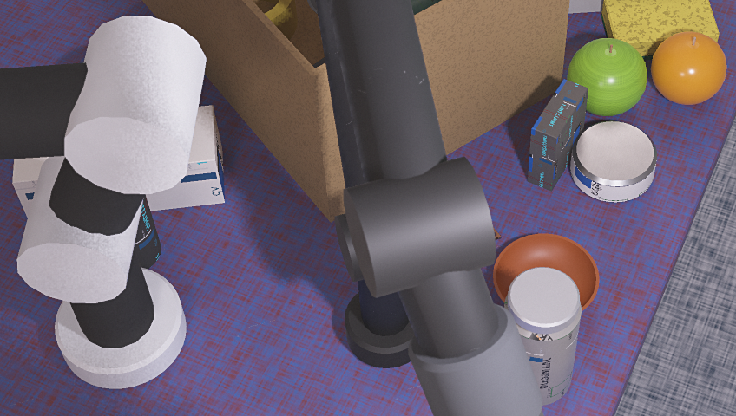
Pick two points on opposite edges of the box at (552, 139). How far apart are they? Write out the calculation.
Physical size ≈ 11.1 cm
Edges: (534, 184), (576, 83)
Size in the image = √((576 − 534)² + (184 − 83)²) = 109 px
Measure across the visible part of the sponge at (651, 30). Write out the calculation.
Physical size ≈ 12.0 cm
Edges: (604, 30), (717, 30)
Size in the image = 717 − 604 = 113 px
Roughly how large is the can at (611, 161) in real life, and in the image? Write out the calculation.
Physical size ≈ 8.3 cm
Edges: (572, 153), (654, 170)
Size in the image = √((654 − 572)² + (170 − 153)²) = 84 px
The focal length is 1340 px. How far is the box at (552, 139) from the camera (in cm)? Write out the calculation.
Depth = focal length × physical size / size in the image = 1340 × 11.1 / 109 = 136.5 cm
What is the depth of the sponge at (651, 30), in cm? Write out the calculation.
Depth = focal length × physical size / size in the image = 1340 × 12.0 / 113 = 142.3 cm
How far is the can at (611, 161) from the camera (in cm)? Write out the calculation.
Depth = focal length × physical size / size in the image = 1340 × 8.3 / 84 = 132.4 cm
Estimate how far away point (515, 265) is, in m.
1.303
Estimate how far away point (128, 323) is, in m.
1.214
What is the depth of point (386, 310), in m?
1.197
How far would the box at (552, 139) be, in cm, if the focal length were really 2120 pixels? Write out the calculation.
Depth = focal length × physical size / size in the image = 2120 × 11.1 / 109 = 215.9 cm
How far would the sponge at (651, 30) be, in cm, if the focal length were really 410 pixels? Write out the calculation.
Depth = focal length × physical size / size in the image = 410 × 12.0 / 113 = 43.5 cm
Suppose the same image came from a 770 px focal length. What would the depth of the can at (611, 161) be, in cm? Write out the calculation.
Depth = focal length × physical size / size in the image = 770 × 8.3 / 84 = 76.1 cm
